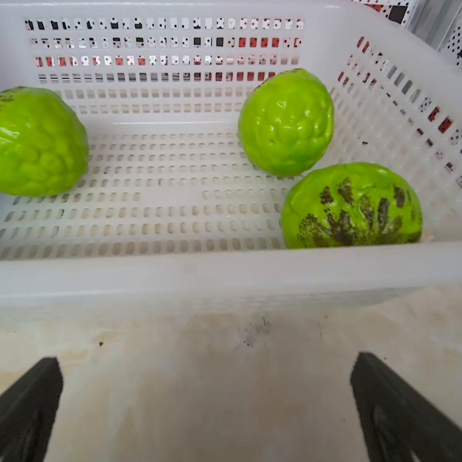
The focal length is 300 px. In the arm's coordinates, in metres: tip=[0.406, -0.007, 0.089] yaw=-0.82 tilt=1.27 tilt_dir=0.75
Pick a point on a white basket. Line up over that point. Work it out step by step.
White basket: pixel (185, 286)
Where the gripper would land: (197, 436)
Offset right in the picture ≈ -0.006 m
Offset up in the picture ≈ 0.017 m
Picture right, in the arm's axes = (cos(yaw), sin(yaw)) = (cos(-0.82), sin(-0.82)) = (0.682, -0.731)
Picture up, in the arm's axes = (-sin(yaw), cos(yaw)) = (0.731, 0.682)
Move = offset right × picture right + offset up × picture up = -0.006 × (0.682, -0.731) + 0.017 × (0.731, 0.682) = (0.008, 0.016) m
Goal = tip + move = (0.406, -0.007) + (0.008, 0.016) = (0.414, 0.009) m
Distance to move = √(0.008² + 0.016²) = 0.018 m
Already lined up (within 0.02 m)? 0.018 < 0.02, so yes
